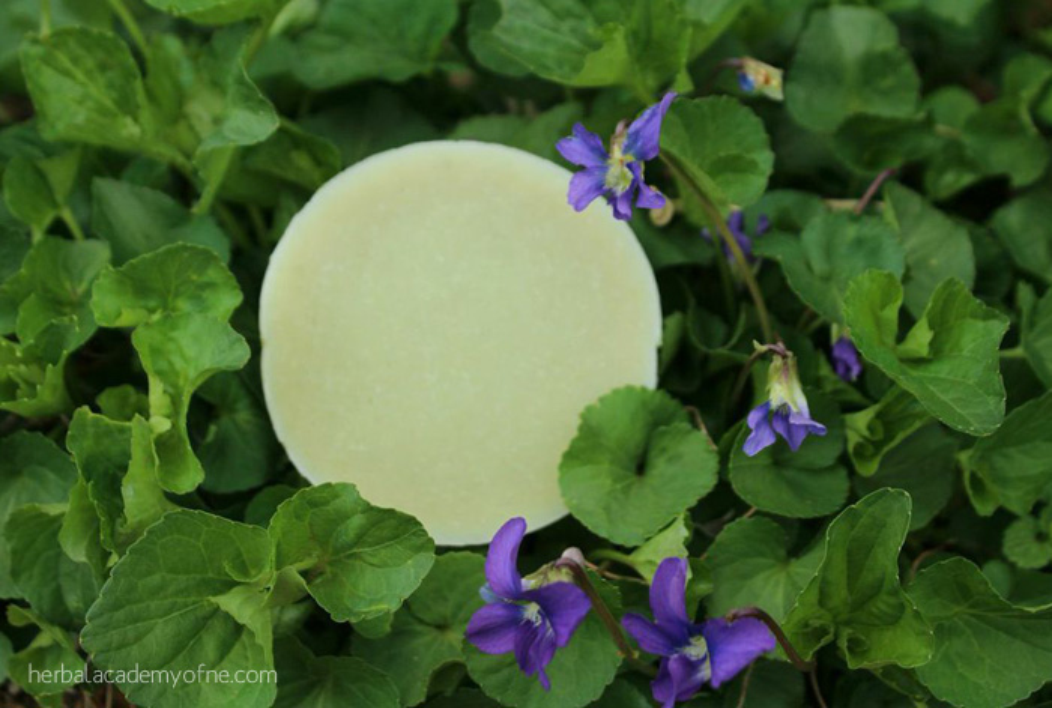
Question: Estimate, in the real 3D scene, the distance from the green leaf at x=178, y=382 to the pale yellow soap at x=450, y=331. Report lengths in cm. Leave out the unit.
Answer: 5.2

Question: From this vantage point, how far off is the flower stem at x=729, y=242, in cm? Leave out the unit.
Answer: 35.4

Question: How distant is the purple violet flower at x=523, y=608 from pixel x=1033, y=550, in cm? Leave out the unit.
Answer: 10.3

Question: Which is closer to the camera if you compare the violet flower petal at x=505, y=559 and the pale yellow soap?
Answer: violet flower petal

